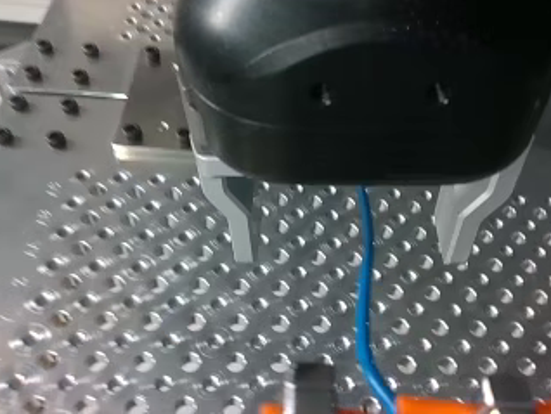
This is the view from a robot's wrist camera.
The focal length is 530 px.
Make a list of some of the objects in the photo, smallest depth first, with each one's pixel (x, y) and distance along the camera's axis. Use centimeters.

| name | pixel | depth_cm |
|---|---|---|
| black screw | [56, 139] | 30.5 |
| black screw | [132, 132] | 30.9 |
| black screw | [18, 103] | 32.0 |
| black screw | [182, 134] | 32.0 |
| black screw | [70, 106] | 32.4 |
| metal plate | [155, 106] | 33.4 |
| black screw | [32, 73] | 33.8 |
| black screw | [80, 75] | 34.8 |
| black screw | [44, 47] | 35.6 |
| black screw | [151, 52] | 36.0 |
| black screw | [92, 51] | 36.2 |

